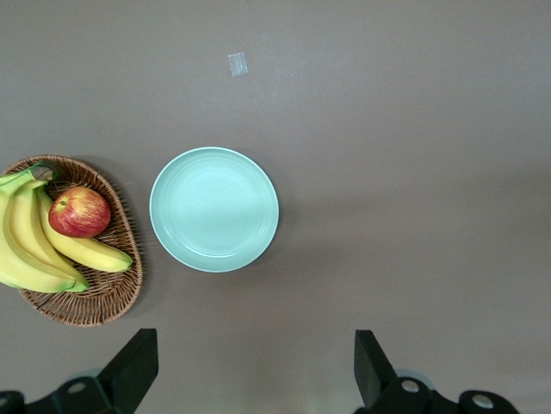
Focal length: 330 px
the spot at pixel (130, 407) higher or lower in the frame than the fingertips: lower
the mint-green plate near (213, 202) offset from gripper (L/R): 0.094 m to the left
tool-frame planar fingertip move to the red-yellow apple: 0.263 m to the left / 0.035 m up
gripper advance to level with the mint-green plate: 0.371 m
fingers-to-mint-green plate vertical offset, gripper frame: 0.043 m up
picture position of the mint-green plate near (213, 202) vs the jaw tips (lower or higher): higher
